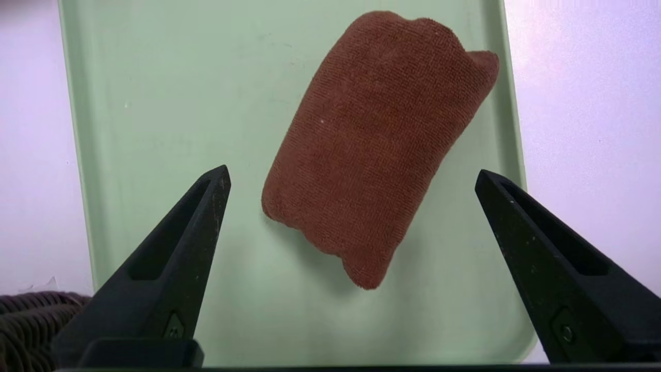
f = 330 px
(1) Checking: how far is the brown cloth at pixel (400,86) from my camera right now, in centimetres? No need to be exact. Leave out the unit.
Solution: 14
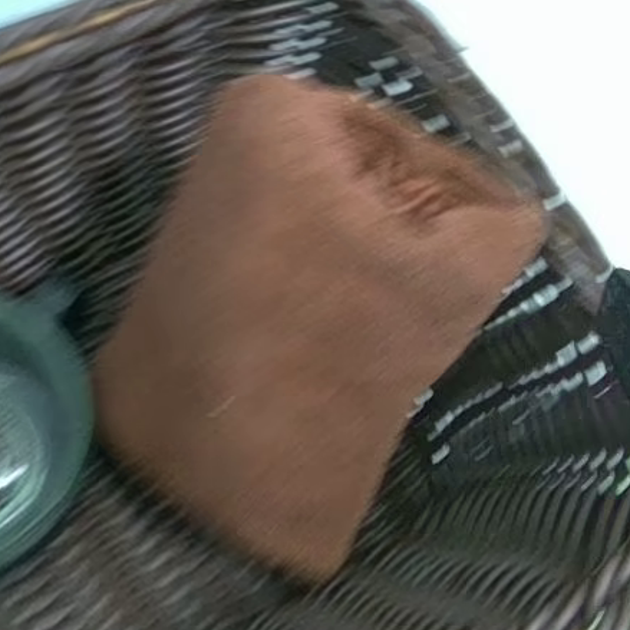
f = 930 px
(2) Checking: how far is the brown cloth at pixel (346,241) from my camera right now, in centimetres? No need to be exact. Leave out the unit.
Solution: 23
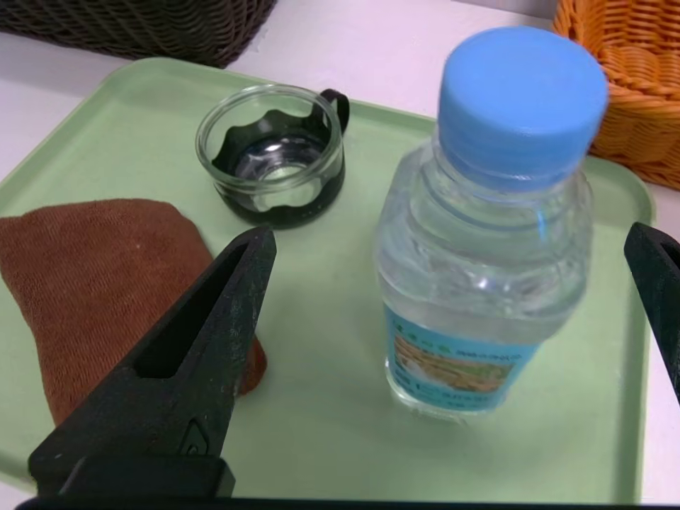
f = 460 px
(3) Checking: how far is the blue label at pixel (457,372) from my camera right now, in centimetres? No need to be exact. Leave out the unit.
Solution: 16
